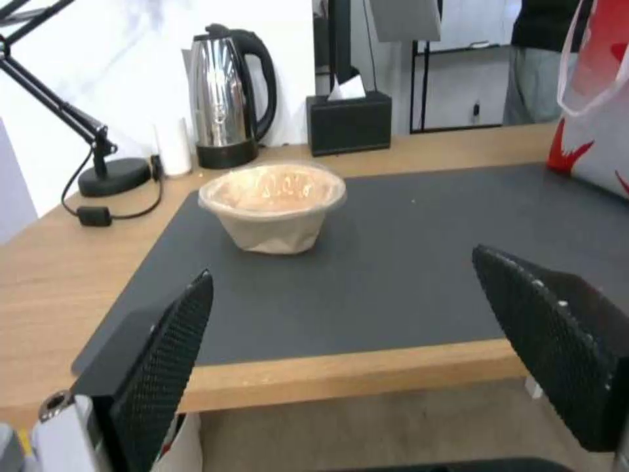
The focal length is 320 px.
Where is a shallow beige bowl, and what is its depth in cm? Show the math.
Position in the image: (269, 220)
Opposite edges: (202, 207), (334, 207)
Span in the image = 334 - 202 = 132 px
Real span ~ 16.5 cm
Distance = focal length * real span / span in the image = 320 * 16.5 / 132 = 40.0 cm
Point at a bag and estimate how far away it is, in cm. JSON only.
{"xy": [590, 143], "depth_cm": 51.6}
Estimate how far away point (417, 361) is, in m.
0.280
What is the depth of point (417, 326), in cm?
31.7
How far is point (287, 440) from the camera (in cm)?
114.6
